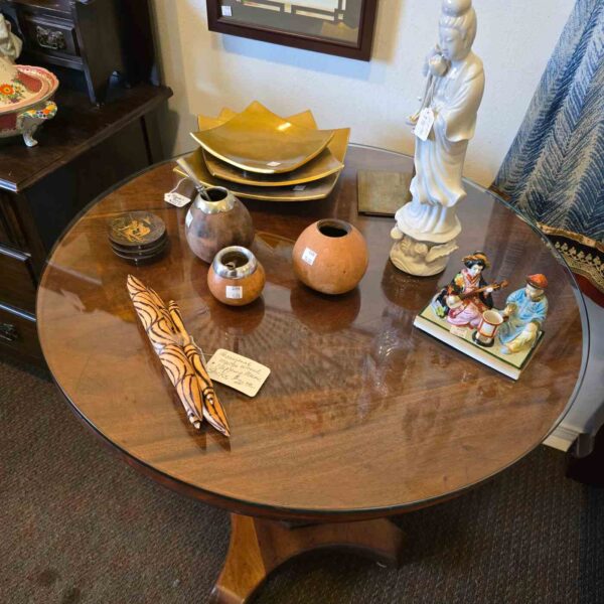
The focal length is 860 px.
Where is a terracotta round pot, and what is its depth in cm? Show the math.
Location: (330, 257)
Edge pixels: (293, 256), (367, 257)
Span in the image = sqrt((367 - 293)^2 + (257 - 256)^2) = 74 px
True span ≈ 11.4 cm
Distance = focal length * true span / span in the image = 860 * 11.4 / 74 = 132.5 cm
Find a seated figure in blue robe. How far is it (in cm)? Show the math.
Location: (524, 315)
Edge pixels: (509, 353), (541, 275)
Span in the image = sqrt((541 - 509)^2 + (353 - 275)^2) = 84 px
True span ≈ 12.3 cm
Distance = focal length * true span / span in the image = 860 * 12.3 / 84 = 125.9 cm
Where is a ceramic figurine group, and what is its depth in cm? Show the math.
Location: (483, 312)
Edge pixels: (442, 290), (542, 325)
Span in the image = sqrt((542 - 442)^2 + (325 - 290)^2) = 106 px
True span ≈ 15.5 cm
Distance = focal length * true span / span in the image = 860 * 15.5 / 106 = 125.8 cm
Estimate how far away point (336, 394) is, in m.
1.216
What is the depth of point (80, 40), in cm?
162.6
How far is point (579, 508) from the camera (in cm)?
183.7
